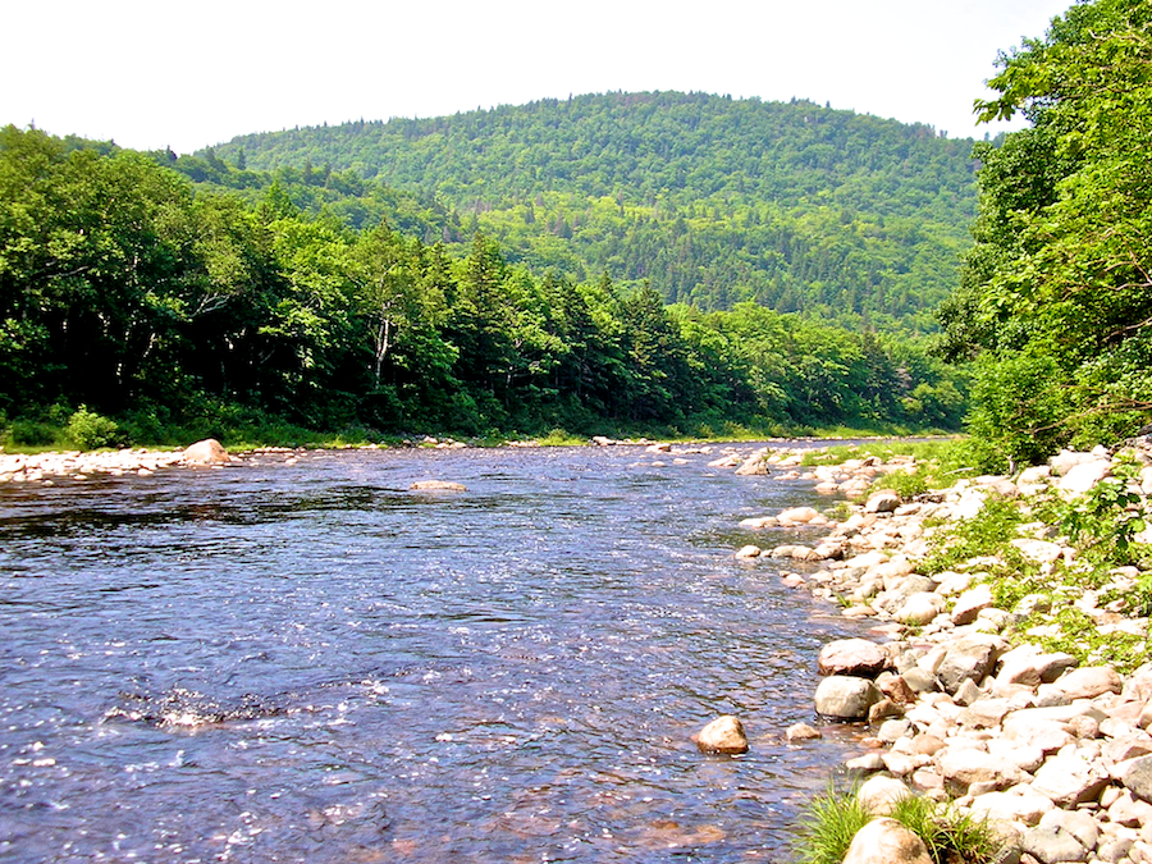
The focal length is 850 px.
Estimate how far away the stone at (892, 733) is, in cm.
882.0
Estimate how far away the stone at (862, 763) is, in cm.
802.3
